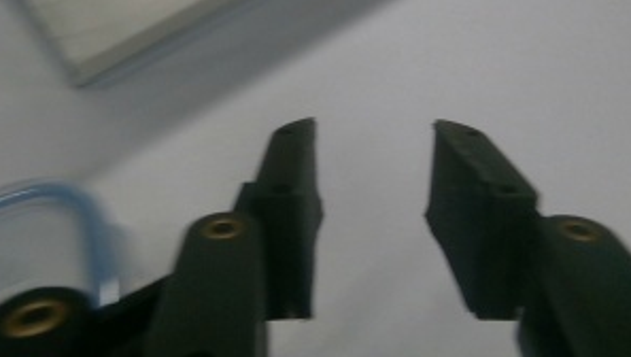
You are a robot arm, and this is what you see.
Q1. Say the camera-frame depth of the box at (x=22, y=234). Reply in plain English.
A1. In camera coordinates, the box at (x=22, y=234) has a depth of 17.6cm.

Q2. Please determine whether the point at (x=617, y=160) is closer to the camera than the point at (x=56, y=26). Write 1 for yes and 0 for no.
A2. 1

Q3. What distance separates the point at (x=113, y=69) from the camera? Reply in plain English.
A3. The depth of the point at (x=113, y=69) is 20.5cm.

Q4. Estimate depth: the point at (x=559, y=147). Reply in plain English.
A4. The distance from the camera to the point at (x=559, y=147) is 18.0cm.

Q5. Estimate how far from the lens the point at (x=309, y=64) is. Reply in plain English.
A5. From the lens, the point at (x=309, y=64) is about 20.7cm away.

